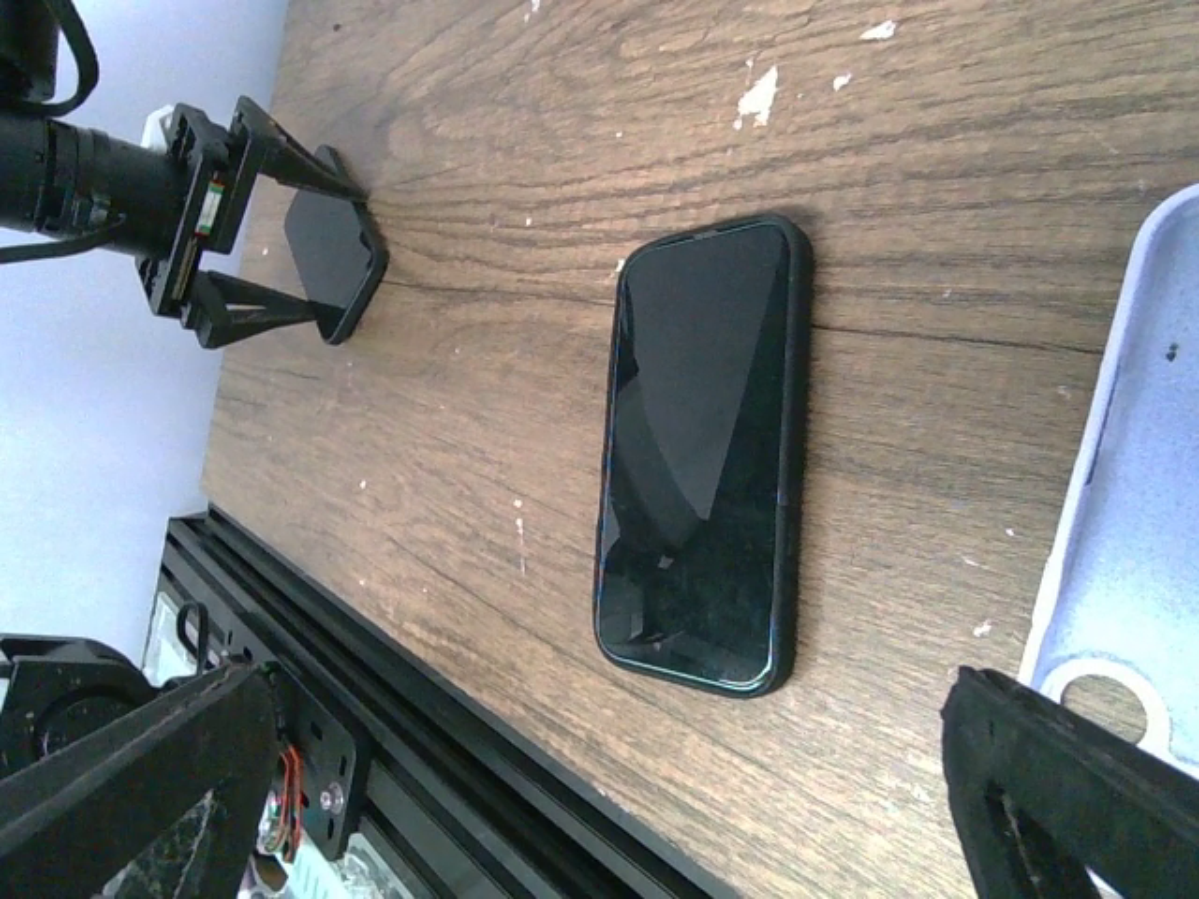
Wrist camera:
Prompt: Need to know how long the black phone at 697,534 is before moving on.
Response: 15.0 cm or so.

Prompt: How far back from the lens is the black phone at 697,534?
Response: 23.6 cm from the camera.

